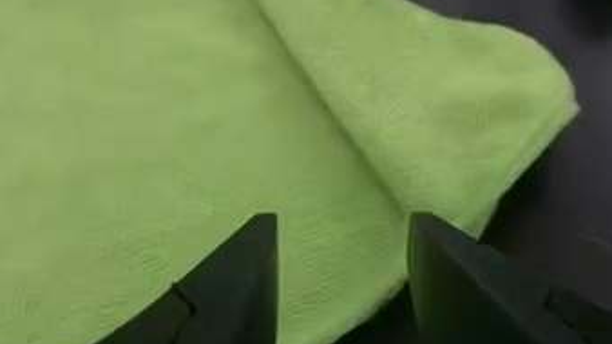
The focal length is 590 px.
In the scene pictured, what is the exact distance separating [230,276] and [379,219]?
11.4cm

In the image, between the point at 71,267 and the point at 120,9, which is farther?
the point at 120,9

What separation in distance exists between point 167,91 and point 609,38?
180 mm

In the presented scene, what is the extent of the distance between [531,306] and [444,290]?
0.062 feet

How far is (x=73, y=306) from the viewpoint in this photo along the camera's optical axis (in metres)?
0.17

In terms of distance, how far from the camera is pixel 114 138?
208mm

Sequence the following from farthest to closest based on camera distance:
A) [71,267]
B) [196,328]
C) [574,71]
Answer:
[574,71] > [71,267] > [196,328]

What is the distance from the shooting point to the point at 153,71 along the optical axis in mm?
229

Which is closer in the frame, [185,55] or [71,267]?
[71,267]

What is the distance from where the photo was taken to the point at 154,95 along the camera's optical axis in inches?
8.71

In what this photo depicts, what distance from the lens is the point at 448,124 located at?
0.606 ft

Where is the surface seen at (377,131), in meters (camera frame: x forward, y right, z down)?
(0.185, 0.022, -0.013)

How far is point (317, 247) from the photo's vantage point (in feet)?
0.60

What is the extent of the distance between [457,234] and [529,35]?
17.4 cm

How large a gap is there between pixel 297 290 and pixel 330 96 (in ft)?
0.22

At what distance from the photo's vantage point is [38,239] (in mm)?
183

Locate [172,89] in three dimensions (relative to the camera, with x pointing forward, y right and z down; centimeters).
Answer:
(22.3, -5.1, -3.2)

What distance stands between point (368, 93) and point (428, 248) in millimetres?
108

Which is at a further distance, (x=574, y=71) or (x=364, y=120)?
(x=574, y=71)

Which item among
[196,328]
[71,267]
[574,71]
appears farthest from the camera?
[574,71]

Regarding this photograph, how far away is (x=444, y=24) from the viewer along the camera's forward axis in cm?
21.6

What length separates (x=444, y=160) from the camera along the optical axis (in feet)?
0.58

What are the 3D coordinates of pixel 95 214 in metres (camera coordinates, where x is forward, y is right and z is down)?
(0.189, -0.068, 0.014)
